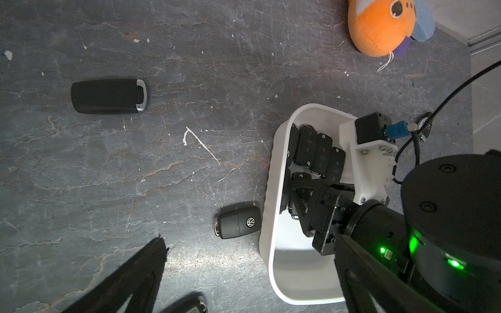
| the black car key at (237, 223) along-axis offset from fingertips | 115 millimeters |
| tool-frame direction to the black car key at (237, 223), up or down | Down |
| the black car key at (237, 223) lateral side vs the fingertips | Left |
